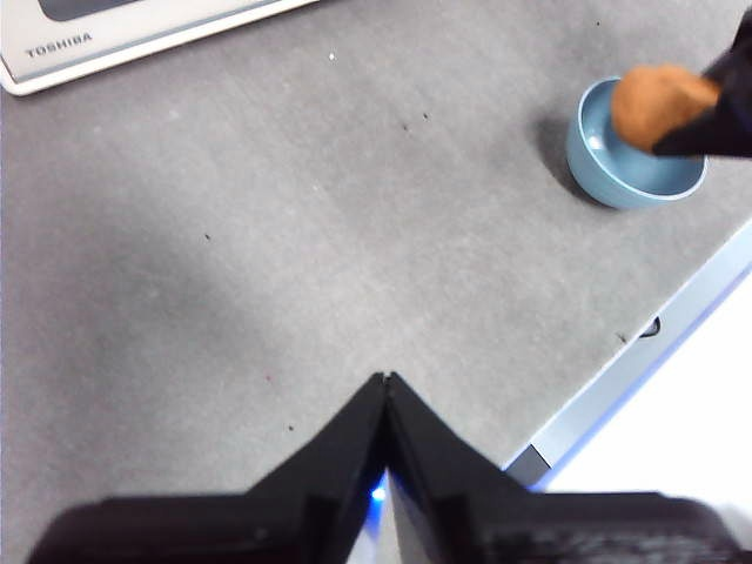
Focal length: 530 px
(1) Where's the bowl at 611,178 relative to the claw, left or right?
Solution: Right.
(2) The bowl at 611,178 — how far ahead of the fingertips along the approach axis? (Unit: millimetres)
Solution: 327 millimetres.
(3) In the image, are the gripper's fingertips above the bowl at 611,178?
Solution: No.
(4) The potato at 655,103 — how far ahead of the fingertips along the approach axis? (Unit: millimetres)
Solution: 257 millimetres.
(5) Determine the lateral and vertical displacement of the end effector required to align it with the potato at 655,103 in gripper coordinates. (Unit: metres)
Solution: Right: 0.172 metres, up: 0.058 metres.
